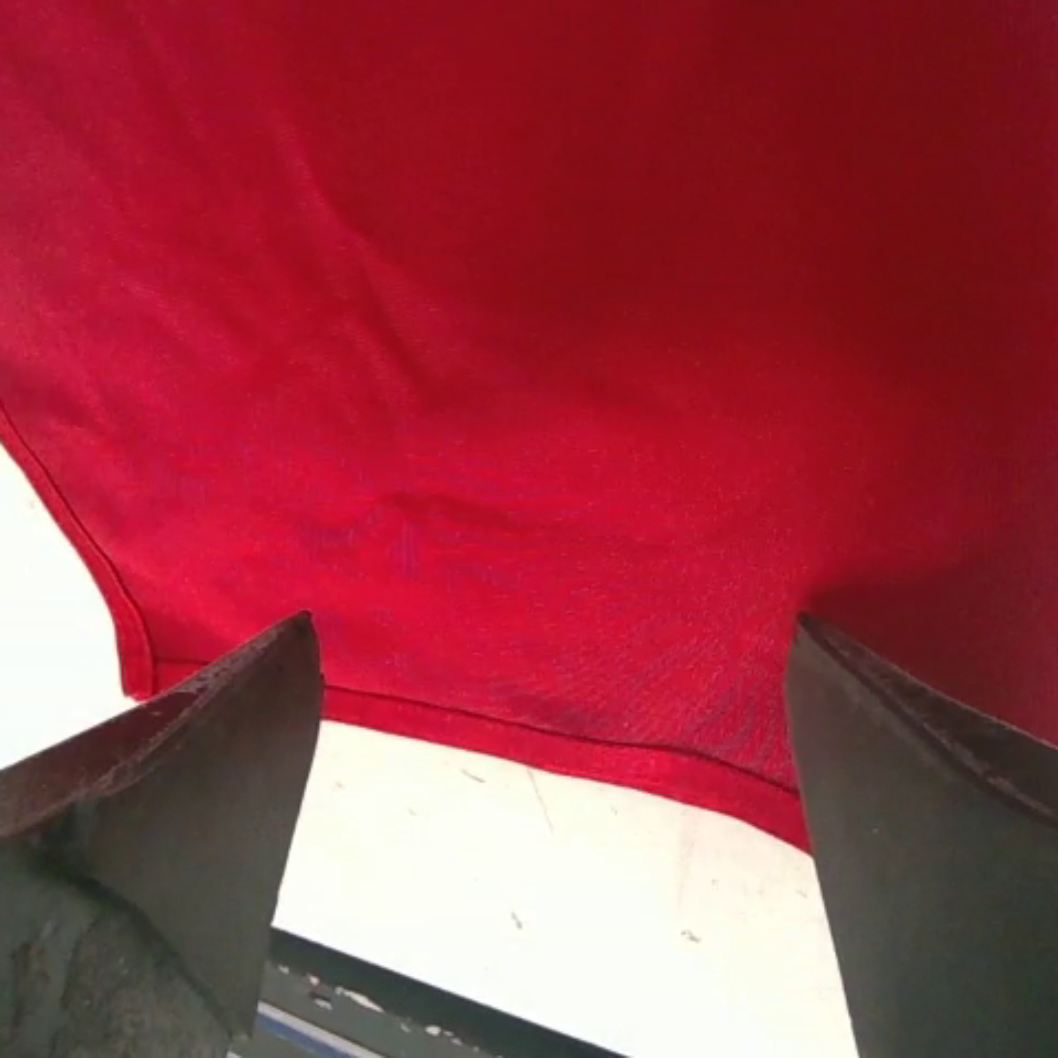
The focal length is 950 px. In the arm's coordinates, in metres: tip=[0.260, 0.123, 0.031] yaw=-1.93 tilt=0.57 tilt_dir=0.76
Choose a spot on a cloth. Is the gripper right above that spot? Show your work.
Cloth: at (503, 325)
Spot straight below the gripper: (605, 571)
Gap right in the image ≈ -0.018 m
Gap up in the image ≈ 0.041 m
Image right, in the arm's axes = (cos(yaw), sin(yaw)) = (cos(-1.93), sin(-1.93)) = (-0.352, -0.936)
Image up, in the arm's axes = (-sin(yaw), cos(yaw)) = (0.936, -0.352)
Move = gap right × image right + gap up × image up = -0.018 × (-0.352, -0.936) + 0.041 × (0.936, -0.352) = (0.045, 0.002) m
Goal = tip + move = (0.260, 0.123) + (0.045, 0.002) = (0.305, 0.125) m
Length of the move = √(0.045² + 0.002²) = 0.045 m
Lined up (within 0.02 m)? 0.045 ≥ 0.02, so no
